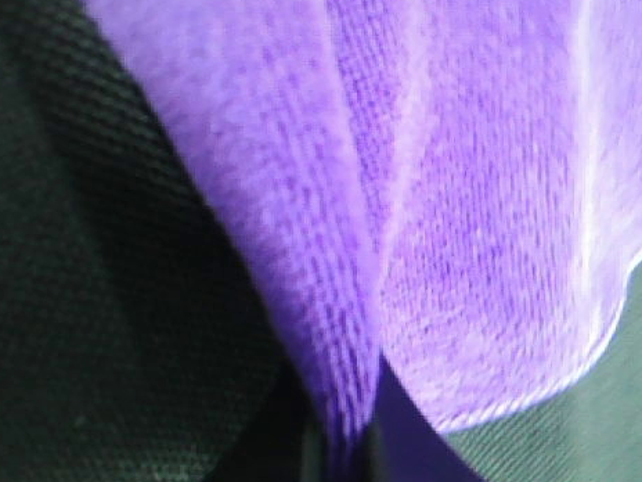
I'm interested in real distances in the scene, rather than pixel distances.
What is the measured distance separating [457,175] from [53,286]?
7.0cm

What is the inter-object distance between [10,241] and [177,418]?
0.038 meters

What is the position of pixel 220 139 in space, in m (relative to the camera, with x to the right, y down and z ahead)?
(-0.013, -0.014, 0.091)

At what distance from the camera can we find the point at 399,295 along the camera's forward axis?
0.400 ft

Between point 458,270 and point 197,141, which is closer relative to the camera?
point 197,141

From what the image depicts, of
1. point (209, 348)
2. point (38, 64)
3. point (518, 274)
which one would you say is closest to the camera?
point (38, 64)

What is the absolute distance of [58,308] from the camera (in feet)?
0.297

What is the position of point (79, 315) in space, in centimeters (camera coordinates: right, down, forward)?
(-3.2, 1.0, 9.3)

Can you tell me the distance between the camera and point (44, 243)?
87 mm

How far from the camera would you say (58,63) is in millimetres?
83

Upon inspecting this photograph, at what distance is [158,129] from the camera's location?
9.1 centimetres

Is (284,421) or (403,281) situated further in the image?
(403,281)

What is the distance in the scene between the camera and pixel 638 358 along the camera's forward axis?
0.182 m

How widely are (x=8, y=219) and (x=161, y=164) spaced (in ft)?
0.065

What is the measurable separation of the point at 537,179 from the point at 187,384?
0.245ft

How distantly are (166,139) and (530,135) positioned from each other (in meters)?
0.070

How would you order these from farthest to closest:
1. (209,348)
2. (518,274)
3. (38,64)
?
(518,274) → (209,348) → (38,64)

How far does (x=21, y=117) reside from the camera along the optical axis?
0.082m

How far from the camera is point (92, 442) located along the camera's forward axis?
0.099 meters

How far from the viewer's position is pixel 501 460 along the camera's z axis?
0.160 meters

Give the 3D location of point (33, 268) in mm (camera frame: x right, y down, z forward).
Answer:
(-36, 3, 87)

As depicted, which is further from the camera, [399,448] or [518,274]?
[518,274]

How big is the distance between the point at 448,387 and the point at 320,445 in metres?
0.053
